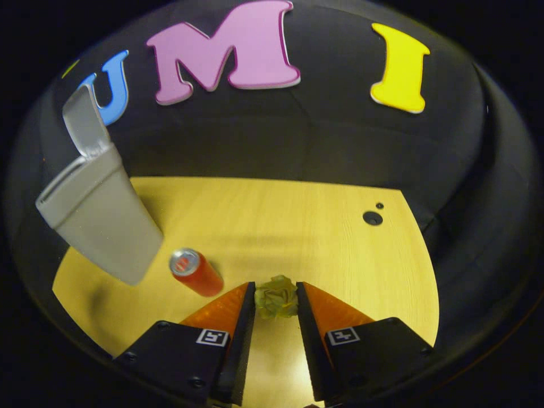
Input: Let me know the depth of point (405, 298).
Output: ~226mm
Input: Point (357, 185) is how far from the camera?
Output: ~522mm
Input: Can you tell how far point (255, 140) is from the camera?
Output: ~436mm
